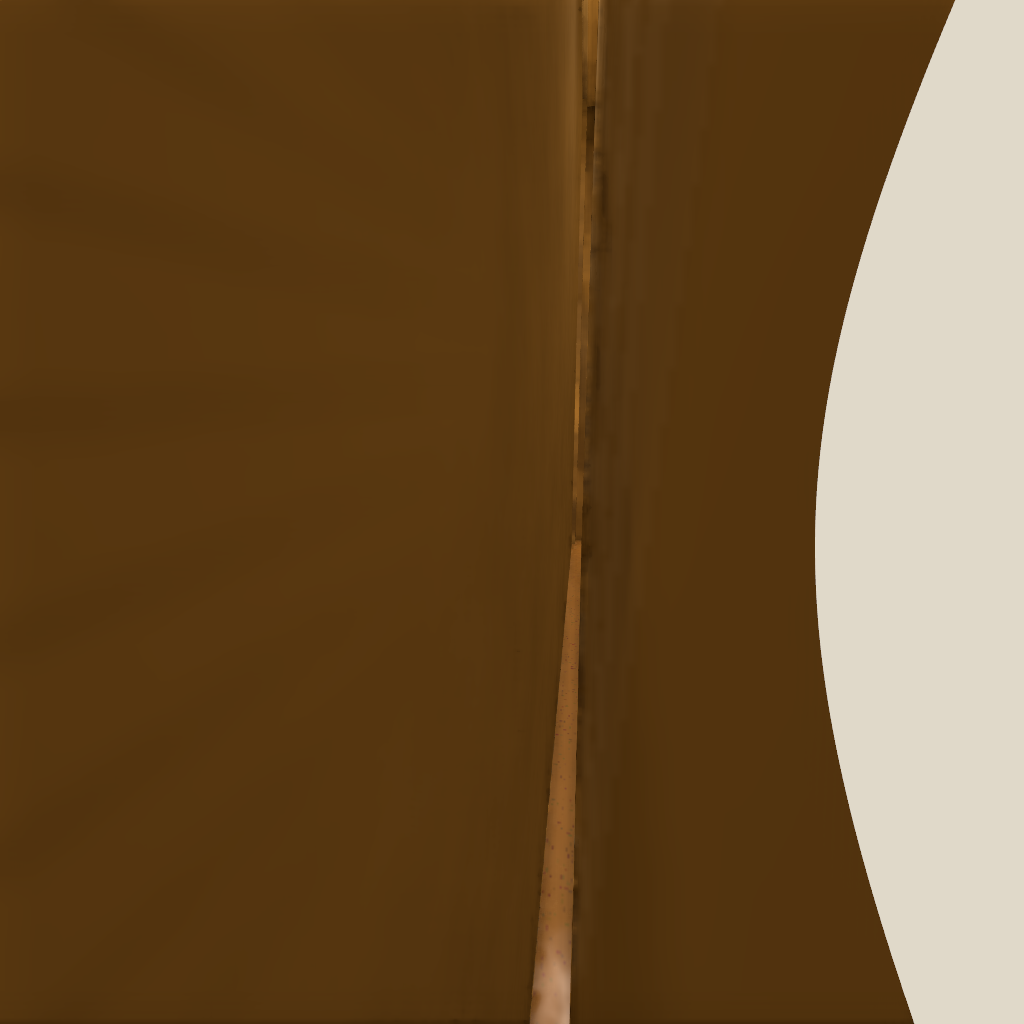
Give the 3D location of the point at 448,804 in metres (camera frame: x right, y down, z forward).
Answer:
(-0.037, 0.170, 0.248)

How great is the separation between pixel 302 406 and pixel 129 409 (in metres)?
0.043

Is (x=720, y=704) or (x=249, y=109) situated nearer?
(x=720, y=704)

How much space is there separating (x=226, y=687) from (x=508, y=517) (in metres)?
0.341

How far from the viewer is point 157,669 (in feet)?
0.241

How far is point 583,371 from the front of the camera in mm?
3224

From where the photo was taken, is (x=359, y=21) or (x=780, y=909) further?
(x=359, y=21)

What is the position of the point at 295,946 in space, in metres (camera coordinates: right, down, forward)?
(-0.057, 0.115, 0.113)

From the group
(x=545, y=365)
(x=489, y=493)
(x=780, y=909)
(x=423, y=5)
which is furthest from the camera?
(x=545, y=365)

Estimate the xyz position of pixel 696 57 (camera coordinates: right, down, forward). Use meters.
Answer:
(0.016, -0.040, 0.038)

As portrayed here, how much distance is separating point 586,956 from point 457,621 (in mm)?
171

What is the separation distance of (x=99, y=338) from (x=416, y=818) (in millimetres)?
216

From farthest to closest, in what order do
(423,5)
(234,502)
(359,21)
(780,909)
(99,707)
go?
(423,5), (359,21), (234,502), (99,707), (780,909)

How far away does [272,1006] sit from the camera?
0.105 metres

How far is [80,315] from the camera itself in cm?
6.1

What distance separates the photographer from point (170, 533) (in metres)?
0.075

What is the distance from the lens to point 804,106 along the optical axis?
0.018 metres

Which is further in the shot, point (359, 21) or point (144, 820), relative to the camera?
point (359, 21)

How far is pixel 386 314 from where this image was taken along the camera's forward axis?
0.153 meters

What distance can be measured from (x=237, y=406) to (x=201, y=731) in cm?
6.5

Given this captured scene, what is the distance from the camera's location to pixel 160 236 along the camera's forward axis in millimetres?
72

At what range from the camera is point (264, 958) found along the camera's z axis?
0.101 metres

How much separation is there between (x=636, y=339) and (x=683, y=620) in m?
0.057
